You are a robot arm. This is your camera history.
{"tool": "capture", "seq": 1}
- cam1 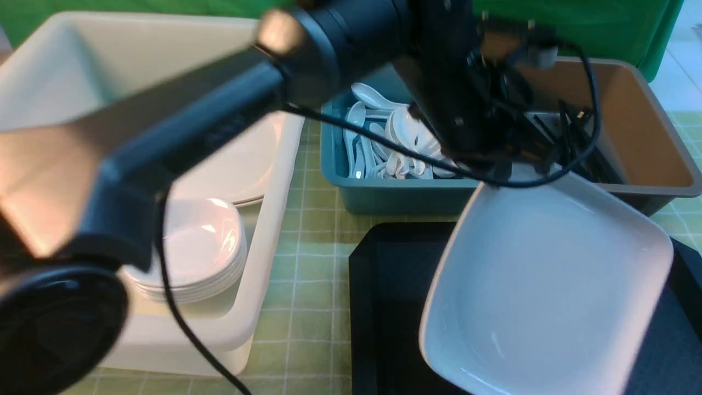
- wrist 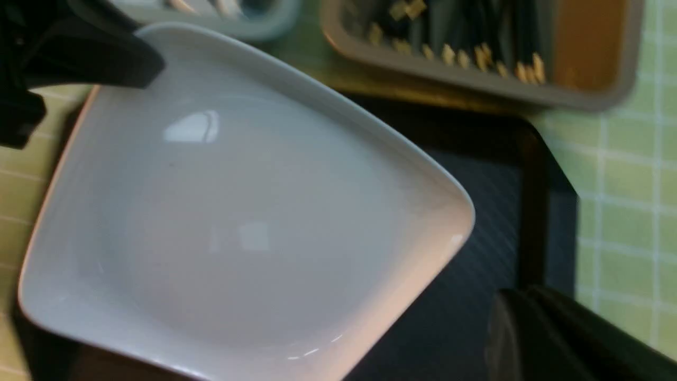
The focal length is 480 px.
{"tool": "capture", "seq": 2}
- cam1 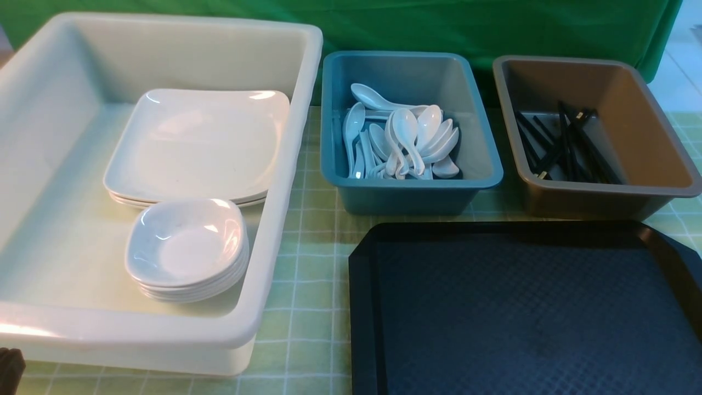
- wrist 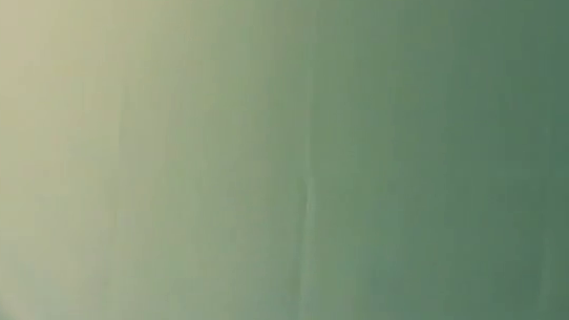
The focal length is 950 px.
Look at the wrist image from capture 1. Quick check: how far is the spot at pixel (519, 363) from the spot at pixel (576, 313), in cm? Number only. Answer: 2.1
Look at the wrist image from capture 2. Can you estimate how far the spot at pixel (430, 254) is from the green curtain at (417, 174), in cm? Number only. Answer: 6.1
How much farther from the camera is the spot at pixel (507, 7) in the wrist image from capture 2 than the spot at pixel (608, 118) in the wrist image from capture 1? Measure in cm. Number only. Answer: 26.4
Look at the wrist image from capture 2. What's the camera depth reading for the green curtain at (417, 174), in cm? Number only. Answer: 71.0
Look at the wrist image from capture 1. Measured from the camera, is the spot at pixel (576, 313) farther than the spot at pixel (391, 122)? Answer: No
